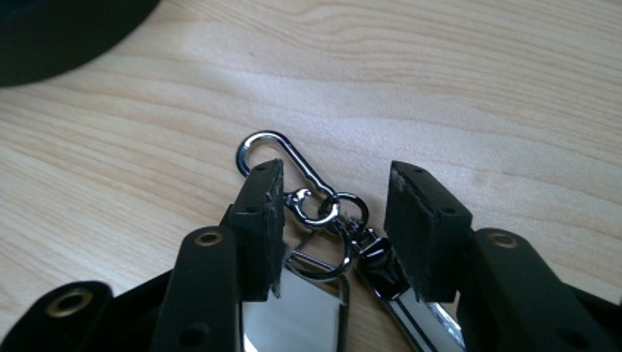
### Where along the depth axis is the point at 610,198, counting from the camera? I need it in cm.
11.6cm.

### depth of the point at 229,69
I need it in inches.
5.2in.

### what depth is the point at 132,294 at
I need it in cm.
6.1cm.

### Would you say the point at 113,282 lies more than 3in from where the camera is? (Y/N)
Y.

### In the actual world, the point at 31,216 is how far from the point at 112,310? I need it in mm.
95mm.

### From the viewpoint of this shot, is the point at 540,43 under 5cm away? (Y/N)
N.

